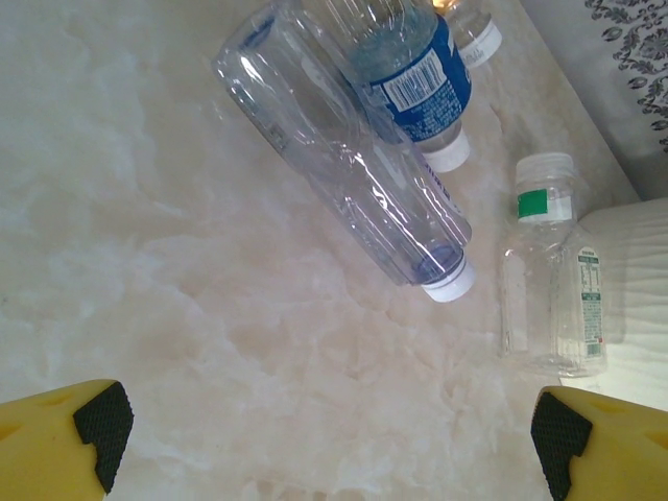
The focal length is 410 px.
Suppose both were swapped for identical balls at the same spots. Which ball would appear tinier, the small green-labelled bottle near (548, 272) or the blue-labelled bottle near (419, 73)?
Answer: The small green-labelled bottle.
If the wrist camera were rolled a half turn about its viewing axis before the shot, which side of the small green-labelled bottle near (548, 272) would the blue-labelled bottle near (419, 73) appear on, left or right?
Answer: Right.
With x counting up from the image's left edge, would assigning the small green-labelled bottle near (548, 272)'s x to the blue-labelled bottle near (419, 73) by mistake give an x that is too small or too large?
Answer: Too large.
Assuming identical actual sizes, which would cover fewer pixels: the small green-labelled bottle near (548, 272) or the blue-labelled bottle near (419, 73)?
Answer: The small green-labelled bottle.
